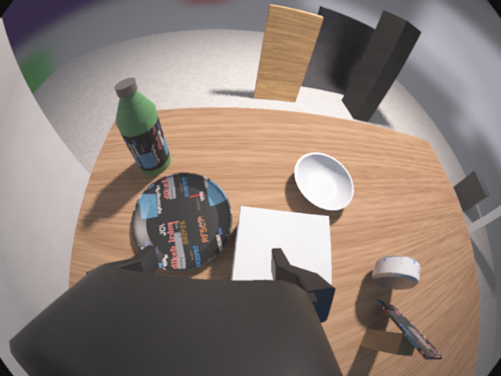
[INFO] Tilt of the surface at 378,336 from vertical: 0 degrees
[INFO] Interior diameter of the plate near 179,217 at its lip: 0.153 meters
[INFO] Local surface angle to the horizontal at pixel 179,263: 32 degrees
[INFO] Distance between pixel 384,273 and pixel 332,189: 0.181 meters
